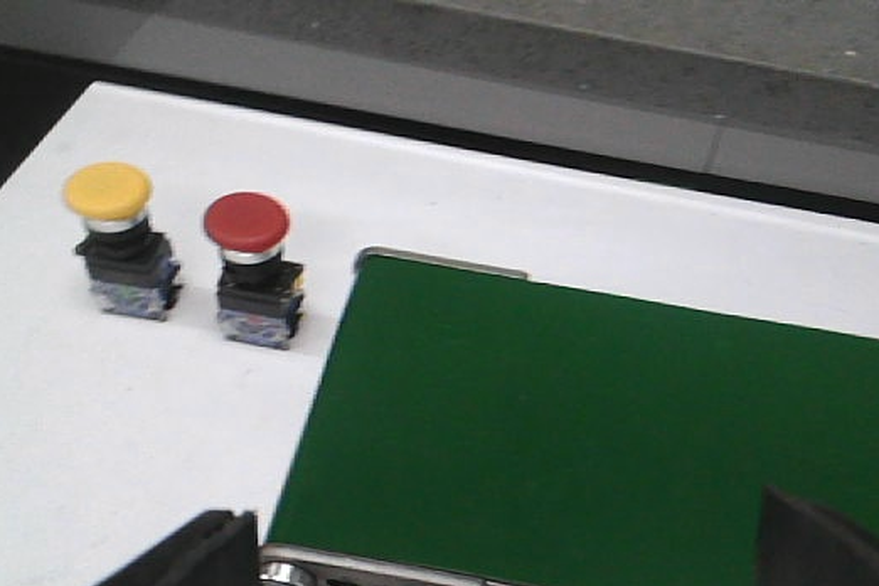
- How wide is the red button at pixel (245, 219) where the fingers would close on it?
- around 3.7 cm
